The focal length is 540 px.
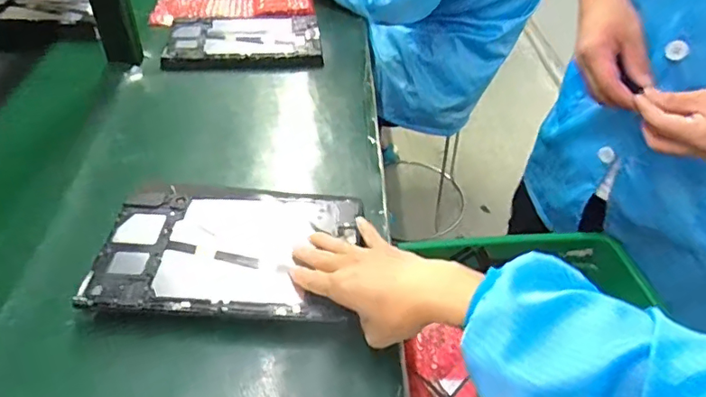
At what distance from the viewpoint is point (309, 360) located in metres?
0.448

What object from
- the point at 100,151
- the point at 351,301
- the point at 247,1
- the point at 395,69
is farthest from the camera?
the point at 395,69

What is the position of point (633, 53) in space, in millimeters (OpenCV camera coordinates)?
(298, -154, 569)

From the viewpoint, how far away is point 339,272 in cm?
43.8

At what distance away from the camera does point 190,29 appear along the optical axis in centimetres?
84.9

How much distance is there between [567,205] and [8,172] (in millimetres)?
718

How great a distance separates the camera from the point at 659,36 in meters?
0.571

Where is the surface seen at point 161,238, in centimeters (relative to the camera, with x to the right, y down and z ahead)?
(-18.6, 3.9, 51.9)

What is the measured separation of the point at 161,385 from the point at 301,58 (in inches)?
21.08

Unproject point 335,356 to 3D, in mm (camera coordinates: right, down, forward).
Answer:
(-15, 132, 448)

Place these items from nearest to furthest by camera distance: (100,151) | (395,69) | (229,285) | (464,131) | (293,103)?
(229,285) → (100,151) → (293,103) → (395,69) → (464,131)

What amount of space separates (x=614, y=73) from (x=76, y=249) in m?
0.586

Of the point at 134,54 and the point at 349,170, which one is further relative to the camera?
the point at 134,54

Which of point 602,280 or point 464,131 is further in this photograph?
point 464,131

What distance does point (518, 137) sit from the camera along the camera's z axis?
5.627ft

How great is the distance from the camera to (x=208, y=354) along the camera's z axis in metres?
0.446

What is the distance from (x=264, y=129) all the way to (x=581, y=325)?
482mm

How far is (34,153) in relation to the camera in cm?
64.8

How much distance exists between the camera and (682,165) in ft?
1.904

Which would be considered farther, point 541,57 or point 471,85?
point 541,57

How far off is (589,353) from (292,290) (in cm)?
24.6

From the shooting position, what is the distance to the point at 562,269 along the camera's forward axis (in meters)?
0.383

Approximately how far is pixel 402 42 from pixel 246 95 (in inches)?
19.09
